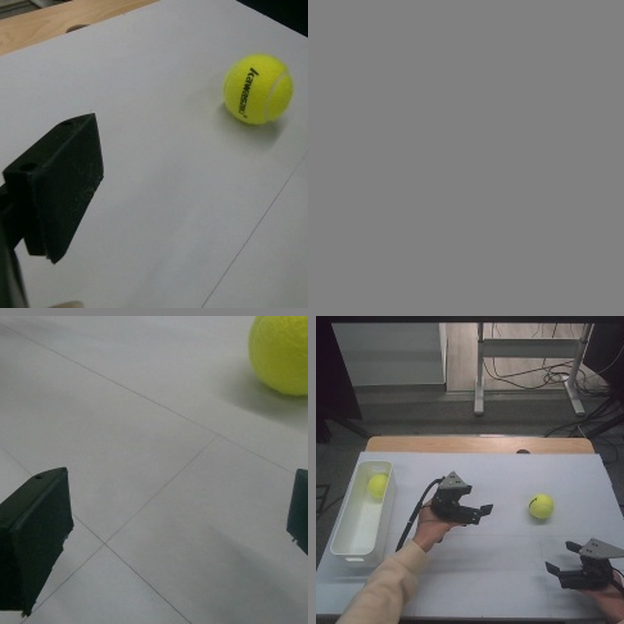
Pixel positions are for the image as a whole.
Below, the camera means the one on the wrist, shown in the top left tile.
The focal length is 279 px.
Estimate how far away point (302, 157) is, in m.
0.27
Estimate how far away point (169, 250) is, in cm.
19.2
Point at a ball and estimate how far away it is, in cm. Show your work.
Pixel: (258, 89)
Edge pixels: (257, 54), (257, 125)
Apparent size = 125 - 54 = 71 px
True size: about 6.4 cm
Distance = focal length * true size / apparent size = 279 * 6.4 / 71 = 25.1 cm
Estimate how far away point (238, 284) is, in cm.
18.6
